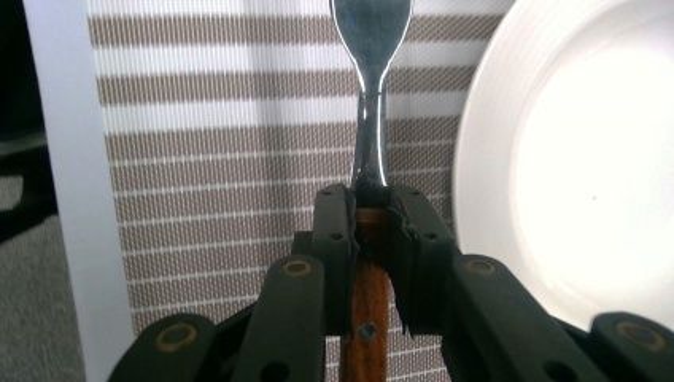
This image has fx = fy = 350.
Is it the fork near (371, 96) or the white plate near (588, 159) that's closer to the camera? fork
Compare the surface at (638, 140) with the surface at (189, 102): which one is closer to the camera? surface at (189, 102)
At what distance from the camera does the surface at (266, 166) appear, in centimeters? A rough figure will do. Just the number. 15
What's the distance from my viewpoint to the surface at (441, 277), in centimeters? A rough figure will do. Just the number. 7
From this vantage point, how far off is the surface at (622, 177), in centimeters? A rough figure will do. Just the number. 17
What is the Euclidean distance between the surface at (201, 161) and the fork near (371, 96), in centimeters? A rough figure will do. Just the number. 9
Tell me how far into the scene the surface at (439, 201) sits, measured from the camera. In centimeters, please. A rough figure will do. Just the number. 17
